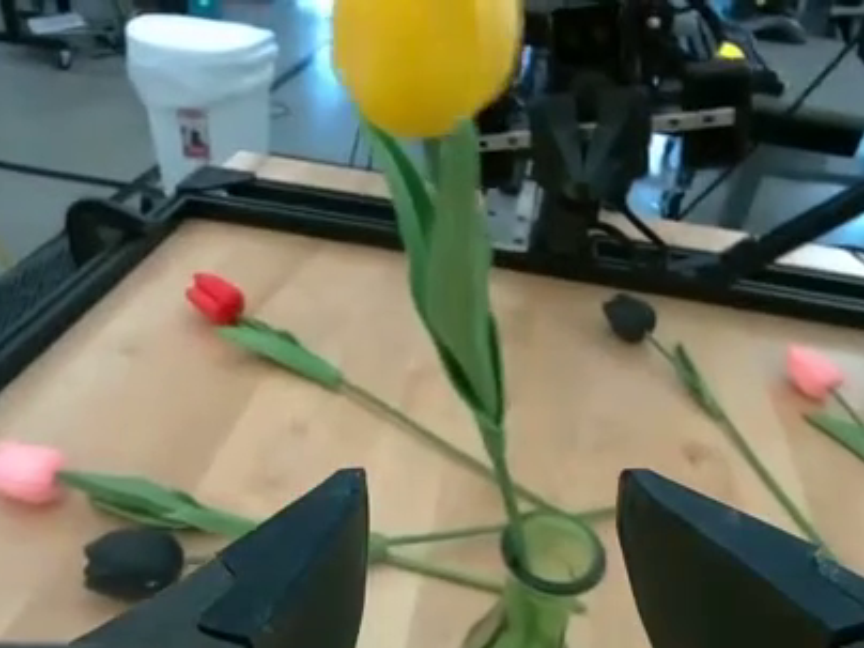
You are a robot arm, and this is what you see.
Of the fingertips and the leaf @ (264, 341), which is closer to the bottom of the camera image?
The fingertips are closer to the bottom edge than the leaf @ (264, 341).
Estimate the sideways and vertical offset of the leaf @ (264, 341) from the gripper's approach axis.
In the gripper's own frame, pointing the fingers straight at the leaf @ (264, 341) calls for a shift of 13.6 centimeters left and 8.4 centimeters down.
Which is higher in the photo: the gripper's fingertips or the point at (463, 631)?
The gripper's fingertips are higher in the photo.
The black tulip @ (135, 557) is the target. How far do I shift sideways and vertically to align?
Go 15.6 centimeters left and 13.6 centimeters down.
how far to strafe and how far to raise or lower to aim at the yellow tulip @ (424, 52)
1.2 centimeters left and 6.9 centimeters up in the gripper's frame.
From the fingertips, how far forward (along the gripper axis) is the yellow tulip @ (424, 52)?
The yellow tulip @ (424, 52) is 2.5 centimeters ahead.
